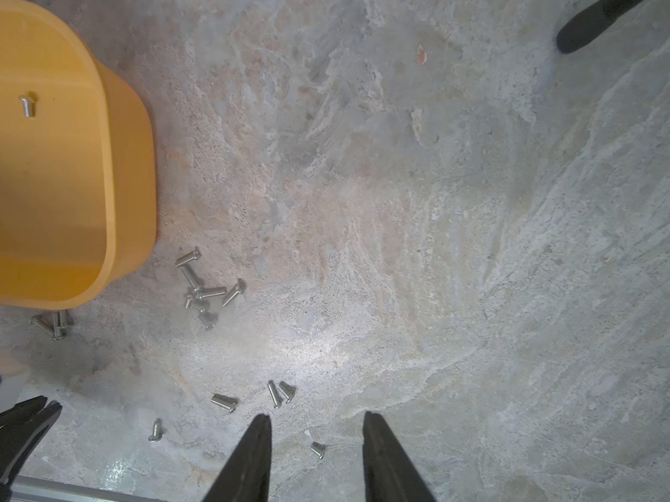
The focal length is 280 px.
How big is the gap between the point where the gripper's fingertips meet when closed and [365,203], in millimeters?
167

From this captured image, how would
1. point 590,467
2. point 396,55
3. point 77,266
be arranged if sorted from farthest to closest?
point 590,467
point 77,266
point 396,55

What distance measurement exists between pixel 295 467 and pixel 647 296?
331 mm

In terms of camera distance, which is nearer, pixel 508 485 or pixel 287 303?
pixel 287 303

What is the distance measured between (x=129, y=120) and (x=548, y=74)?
29.1 cm

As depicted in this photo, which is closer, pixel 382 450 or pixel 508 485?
pixel 382 450

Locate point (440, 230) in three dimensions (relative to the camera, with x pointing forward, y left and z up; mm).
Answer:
(233, -83, 14)

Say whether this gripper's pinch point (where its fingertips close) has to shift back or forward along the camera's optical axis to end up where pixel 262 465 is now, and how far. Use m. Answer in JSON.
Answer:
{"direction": "back", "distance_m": 0.020}

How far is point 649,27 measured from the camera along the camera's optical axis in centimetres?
21.3

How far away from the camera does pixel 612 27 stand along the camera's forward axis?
212 millimetres

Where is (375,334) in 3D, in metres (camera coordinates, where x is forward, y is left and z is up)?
(0.245, -0.034, -0.068)

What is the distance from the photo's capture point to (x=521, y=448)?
261mm

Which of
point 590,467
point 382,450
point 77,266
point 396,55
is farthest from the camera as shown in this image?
point 590,467

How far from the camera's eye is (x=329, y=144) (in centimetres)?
22.3

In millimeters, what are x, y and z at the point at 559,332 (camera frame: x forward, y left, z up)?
(245, -186, -64)

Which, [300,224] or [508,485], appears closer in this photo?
[300,224]

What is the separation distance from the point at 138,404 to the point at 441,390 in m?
0.289

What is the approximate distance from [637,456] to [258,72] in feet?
1.462

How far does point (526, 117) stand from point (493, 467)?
0.282 metres

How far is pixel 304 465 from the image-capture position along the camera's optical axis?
0.867 feet

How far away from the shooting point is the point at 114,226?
0.166 meters

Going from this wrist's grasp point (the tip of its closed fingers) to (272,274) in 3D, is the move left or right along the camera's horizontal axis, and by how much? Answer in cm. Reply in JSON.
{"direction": "left", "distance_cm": 4.9}

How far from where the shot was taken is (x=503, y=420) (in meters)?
0.257

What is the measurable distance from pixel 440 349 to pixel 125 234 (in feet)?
0.842

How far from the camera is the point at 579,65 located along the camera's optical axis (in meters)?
0.215

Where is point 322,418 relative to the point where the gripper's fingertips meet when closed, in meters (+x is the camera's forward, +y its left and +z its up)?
(0.165, 0.007, -0.091)

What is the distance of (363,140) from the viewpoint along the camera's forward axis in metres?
0.223
